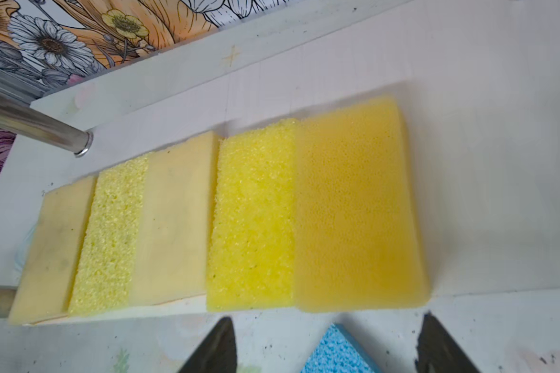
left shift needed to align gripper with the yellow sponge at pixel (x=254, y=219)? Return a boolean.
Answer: true
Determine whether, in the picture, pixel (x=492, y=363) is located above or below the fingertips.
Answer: below
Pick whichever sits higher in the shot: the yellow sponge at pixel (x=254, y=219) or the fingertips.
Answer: the yellow sponge at pixel (x=254, y=219)
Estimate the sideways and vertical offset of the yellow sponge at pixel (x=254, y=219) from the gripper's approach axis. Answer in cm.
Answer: 5.0 cm left / 5.0 cm down
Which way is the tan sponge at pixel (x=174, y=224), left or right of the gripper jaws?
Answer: left
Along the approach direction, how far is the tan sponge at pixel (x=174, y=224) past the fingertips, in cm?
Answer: 13.0 cm
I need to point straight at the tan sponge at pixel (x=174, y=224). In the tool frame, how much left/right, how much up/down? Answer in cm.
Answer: 11.7 cm left / 7.0 cm down
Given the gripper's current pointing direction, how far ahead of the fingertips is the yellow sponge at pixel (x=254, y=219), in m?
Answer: 0.110 m
